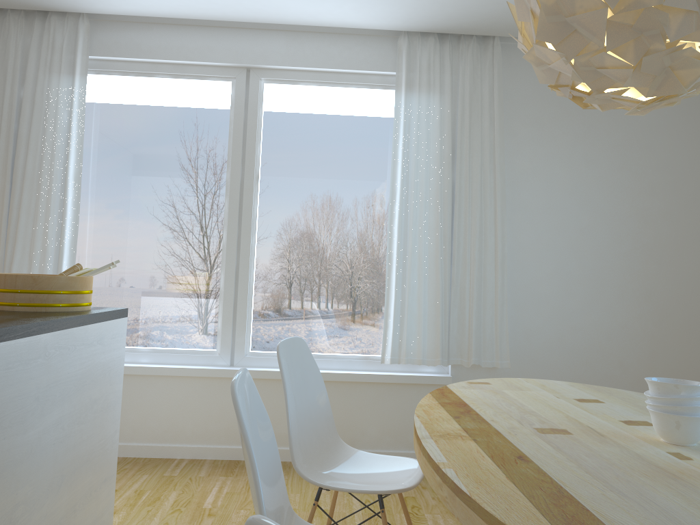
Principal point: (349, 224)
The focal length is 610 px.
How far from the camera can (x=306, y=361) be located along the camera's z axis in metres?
2.27

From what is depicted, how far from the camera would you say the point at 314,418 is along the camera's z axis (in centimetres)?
222

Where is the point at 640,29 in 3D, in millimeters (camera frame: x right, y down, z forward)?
(665, -445, 1383)

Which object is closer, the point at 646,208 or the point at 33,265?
the point at 33,265

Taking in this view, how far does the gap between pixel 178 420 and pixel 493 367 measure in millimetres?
1961

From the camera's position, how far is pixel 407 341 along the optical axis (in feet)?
12.0

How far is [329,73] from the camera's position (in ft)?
13.0

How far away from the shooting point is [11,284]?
228 centimetres

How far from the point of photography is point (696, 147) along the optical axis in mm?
3971

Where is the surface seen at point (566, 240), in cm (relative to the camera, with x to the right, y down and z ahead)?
(139, 11, 388)

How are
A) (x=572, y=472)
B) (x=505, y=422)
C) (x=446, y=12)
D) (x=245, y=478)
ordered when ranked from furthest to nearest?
1. (x=446, y=12)
2. (x=245, y=478)
3. (x=505, y=422)
4. (x=572, y=472)

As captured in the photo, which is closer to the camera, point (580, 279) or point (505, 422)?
point (505, 422)

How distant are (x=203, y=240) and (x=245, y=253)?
286 millimetres

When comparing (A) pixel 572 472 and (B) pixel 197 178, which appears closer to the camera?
(A) pixel 572 472

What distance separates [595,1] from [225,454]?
10.6 feet

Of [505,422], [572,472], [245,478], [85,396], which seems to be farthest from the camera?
[245,478]

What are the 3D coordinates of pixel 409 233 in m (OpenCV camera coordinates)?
(0.37, 0.06, 3.75)

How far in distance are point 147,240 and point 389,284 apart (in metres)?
1.56

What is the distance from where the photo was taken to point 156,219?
3865mm

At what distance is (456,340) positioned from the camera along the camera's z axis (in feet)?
12.2

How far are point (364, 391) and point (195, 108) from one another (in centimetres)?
211

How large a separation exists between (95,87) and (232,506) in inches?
106

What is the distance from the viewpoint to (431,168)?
3.80 m
